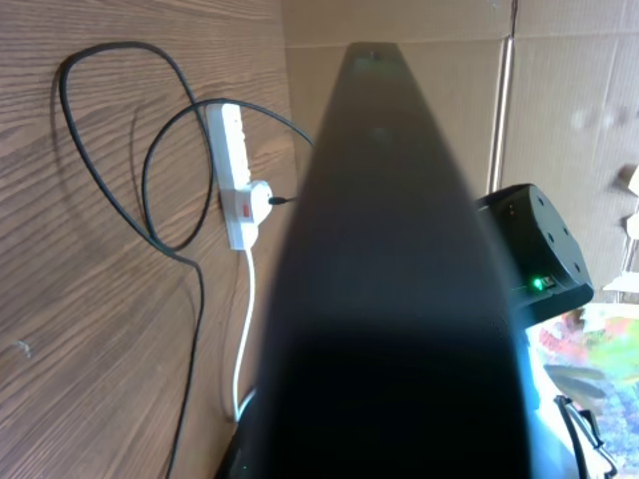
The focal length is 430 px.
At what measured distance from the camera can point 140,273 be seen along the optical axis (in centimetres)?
42.0

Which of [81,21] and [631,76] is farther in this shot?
[631,76]

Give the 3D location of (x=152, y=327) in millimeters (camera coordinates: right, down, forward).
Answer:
(-167, 89, 441)

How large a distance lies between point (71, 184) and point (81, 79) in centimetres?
8.4

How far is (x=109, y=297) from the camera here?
1.242ft

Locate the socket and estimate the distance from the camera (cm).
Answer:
(236, 173), 58.4 cm

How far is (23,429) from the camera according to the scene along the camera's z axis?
0.295 m

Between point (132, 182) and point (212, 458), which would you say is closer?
point (132, 182)

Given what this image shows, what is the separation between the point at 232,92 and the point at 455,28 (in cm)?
45.7

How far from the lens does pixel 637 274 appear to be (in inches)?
36.88

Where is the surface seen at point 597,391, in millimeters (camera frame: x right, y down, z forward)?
(728, 400, 1092)

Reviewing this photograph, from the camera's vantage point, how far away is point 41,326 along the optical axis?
310 mm

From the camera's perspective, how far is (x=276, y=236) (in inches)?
33.27

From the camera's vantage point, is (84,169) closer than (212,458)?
Yes

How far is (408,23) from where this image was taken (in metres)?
0.810

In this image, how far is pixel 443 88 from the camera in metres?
0.844

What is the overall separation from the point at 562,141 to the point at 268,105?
0.585 meters

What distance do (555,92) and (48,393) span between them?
2.973ft
